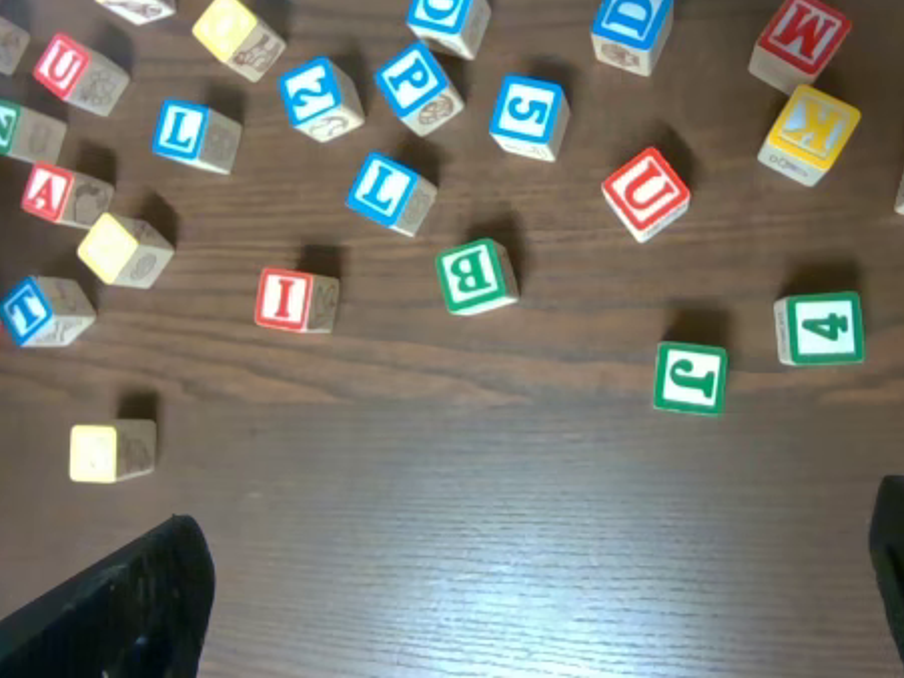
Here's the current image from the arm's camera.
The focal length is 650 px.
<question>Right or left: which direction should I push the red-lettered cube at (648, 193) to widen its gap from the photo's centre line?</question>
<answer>right</answer>
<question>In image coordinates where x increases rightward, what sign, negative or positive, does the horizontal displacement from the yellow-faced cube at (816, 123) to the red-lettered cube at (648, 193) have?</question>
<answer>negative</answer>
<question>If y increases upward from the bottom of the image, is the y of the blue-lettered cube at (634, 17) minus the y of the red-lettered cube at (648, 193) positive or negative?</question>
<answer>positive</answer>
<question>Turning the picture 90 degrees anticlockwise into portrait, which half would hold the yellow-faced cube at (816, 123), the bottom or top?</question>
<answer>top</answer>
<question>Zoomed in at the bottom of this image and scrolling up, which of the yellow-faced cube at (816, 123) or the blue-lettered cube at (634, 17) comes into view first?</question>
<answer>the yellow-faced cube</answer>
